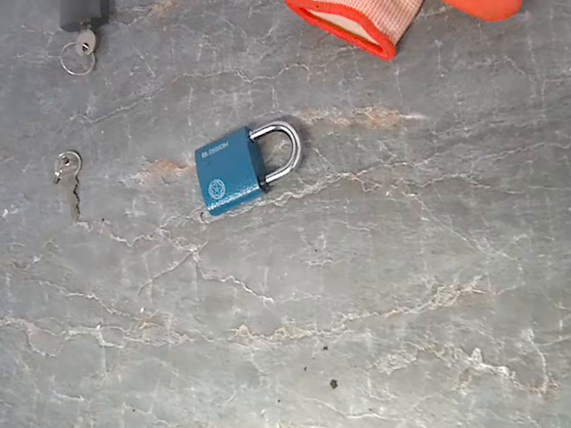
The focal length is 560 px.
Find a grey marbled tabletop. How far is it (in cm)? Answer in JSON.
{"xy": [401, 394], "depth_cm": 27.3}
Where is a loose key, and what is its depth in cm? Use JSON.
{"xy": [65, 166], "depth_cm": 36.8}
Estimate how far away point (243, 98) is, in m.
0.326
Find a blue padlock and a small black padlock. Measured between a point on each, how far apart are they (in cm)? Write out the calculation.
Blue padlock: pixel (244, 169), depth ~ 30.3 cm
Small black padlock: pixel (86, 1), depth ~ 36.6 cm
Offset across the image ~ 15.8 cm
Depth offset = 36.6 - 30.3 = 6.3 cm
Distance = sqrt(offset across the image**2 + depth offset**2) = sqrt(15.8**2 + 6.3**2) = 17.0 cm
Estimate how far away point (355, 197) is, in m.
0.294
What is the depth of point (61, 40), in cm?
38.3
